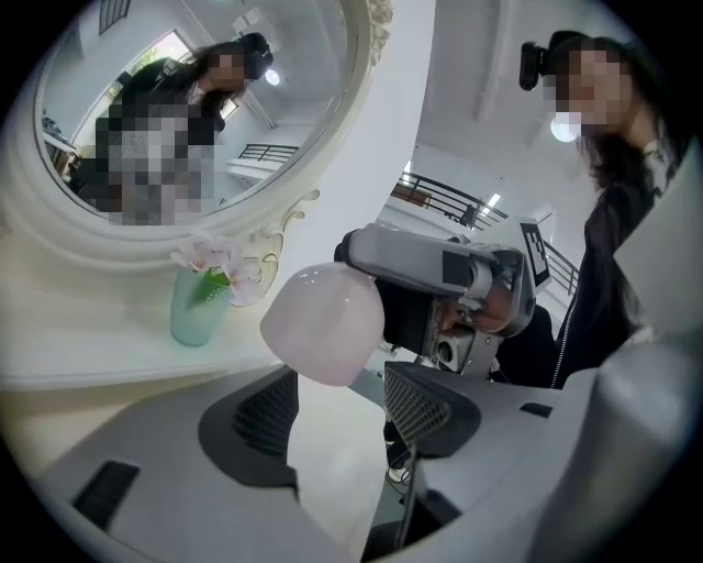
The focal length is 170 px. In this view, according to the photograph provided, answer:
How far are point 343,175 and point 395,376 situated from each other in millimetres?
460

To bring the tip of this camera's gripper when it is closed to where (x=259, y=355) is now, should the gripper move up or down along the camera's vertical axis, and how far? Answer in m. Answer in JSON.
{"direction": "down", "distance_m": 0.073}

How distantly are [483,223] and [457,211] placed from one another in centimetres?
65.5

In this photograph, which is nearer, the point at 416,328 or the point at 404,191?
the point at 416,328

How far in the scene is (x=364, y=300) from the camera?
94 mm

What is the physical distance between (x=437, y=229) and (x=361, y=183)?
2560mm

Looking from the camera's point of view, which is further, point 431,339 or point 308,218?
point 308,218

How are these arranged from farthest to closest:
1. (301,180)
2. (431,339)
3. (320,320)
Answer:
1. (301,180)
2. (431,339)
3. (320,320)

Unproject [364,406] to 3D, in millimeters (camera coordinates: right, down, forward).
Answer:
(40, 346, 391)

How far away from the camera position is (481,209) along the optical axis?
2.778 m

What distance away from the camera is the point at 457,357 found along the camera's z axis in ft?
0.335

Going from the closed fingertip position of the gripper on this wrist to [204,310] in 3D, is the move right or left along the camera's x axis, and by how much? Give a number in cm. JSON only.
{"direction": "left", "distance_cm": 19.0}

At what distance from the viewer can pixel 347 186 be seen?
44.8 cm

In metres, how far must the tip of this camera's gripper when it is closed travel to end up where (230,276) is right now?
0.150

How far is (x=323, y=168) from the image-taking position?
31.3 cm

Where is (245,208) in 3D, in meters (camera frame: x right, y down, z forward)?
(-0.164, -0.115, 0.224)

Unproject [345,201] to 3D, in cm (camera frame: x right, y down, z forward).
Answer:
(-1.2, -24.5, 48.3)

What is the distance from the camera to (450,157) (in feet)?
11.112

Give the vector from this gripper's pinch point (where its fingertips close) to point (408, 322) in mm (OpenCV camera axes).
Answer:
(44, -16, 30)

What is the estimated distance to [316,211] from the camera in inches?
15.19

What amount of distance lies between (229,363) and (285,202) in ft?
0.910

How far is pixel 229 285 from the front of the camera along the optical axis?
5.85 inches

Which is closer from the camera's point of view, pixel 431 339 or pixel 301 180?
pixel 431 339

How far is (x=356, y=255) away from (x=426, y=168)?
209.19 inches

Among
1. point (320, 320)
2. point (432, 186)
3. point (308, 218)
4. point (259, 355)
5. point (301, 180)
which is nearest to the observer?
point (320, 320)

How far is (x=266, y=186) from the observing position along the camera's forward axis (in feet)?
0.828

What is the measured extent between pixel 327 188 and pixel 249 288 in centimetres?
31.4
